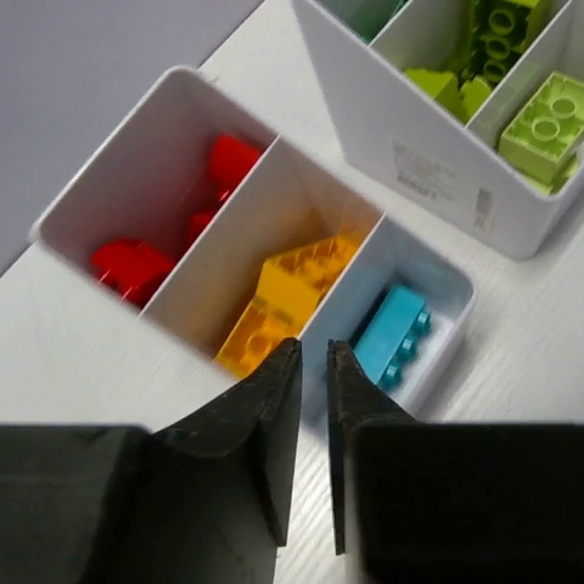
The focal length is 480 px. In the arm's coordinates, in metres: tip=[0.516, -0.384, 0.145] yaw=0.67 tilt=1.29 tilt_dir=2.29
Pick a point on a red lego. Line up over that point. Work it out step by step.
Red lego: pixel (128, 264)
Where the gripper would land: (367, 415)
Error right in the picture ≈ -0.083 m
Error up in the picture ≈ 0.045 m
Picture right, in the arm's axes = (cos(yaw), sin(yaw)) = (cos(0.67), sin(0.67)) = (0.784, 0.621)
Picture up, in the arm's axes = (-sin(yaw), cos(yaw)) = (-0.621, 0.784)
Move = error right * picture right + error up * picture up = -0.083 * (0.784, 0.621) + 0.045 * (-0.621, 0.784) = (-0.093, -0.016) m
Target = tip + move = (0.516, -0.384) + (-0.093, -0.016) = (0.423, -0.400) m
Length of the move = sqrt((-0.093)^2 + (-0.016)^2) = 0.094 m
Lined up already (within 0.02 m)? 0.094 >= 0.02, so no
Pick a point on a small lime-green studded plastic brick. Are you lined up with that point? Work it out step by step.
Small lime-green studded plastic brick: pixel (439, 84)
Where the gripper would land: (367, 415)
Error right in the picture ≈ 0.050 m
Error up in the picture ≈ 0.130 m
Picture right, in the arm's axes = (cos(yaw), sin(yaw)) = (cos(0.67), sin(0.67)) = (0.784, 0.621)
Picture up, in the arm's axes = (-sin(yaw), cos(yaw)) = (-0.621, 0.784)
Move = error right * picture right + error up * picture up = 0.050 * (0.784, 0.621) + 0.130 * (-0.621, 0.784) = (-0.042, 0.133) m
Target = tip + move = (0.516, -0.384) + (-0.042, 0.133) = (0.474, -0.251) m
Length of the move = sqrt((-0.042)^2 + 0.133^2) = 0.139 m
Lined up (within 0.02 m)? 0.139 >= 0.02, so no
